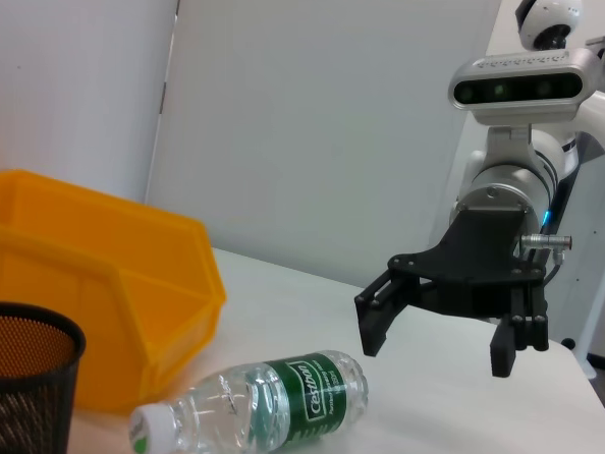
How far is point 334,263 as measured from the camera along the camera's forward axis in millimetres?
866

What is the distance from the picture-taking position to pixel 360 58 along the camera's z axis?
0.799 meters

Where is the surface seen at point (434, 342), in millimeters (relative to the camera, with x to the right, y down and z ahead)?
(150, 132, 711)

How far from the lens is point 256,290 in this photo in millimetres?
741

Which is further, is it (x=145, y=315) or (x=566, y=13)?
(x=566, y=13)

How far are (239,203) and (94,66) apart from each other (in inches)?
11.37

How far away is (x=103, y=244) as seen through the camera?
0.544m

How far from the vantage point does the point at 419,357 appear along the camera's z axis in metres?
0.661

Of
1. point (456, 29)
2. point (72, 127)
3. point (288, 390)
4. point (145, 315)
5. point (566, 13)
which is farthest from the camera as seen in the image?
point (566, 13)

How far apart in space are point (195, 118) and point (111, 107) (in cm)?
15.7

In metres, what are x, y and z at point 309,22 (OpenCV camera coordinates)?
(0.008, -0.262, 0.799)

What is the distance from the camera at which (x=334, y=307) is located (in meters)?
0.746

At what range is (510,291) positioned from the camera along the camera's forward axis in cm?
37.2

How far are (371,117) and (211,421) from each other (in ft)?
1.700

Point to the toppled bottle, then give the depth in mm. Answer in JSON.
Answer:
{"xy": [253, 407], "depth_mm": 407}

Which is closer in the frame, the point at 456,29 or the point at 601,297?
the point at 456,29

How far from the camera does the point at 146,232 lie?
53.3cm

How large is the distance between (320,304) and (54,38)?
1.324 feet
